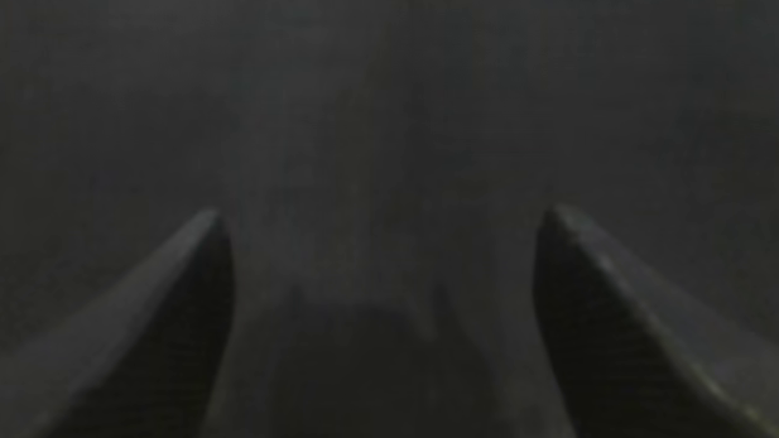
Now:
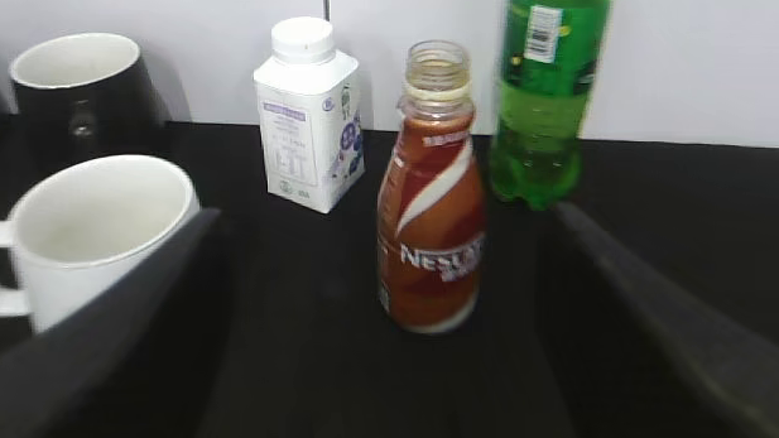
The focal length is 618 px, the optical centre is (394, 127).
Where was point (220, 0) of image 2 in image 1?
out of view
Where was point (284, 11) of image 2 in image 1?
out of view
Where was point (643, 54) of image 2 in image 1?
out of view
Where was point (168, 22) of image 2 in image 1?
out of view
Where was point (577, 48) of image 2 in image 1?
out of view
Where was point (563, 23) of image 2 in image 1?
out of view
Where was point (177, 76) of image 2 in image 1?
out of view
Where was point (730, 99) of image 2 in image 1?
out of view
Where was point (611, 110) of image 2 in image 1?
out of view
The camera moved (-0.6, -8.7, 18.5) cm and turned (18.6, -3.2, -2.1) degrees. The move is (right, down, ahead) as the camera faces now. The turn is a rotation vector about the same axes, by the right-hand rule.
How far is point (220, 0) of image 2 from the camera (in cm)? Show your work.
Same point in image 1: out of view, so can't triangulate
Depth ≈ 49.5 cm
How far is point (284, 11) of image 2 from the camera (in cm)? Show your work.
Same point in image 1: out of view, so can't triangulate
Depth ≈ 49.1 cm
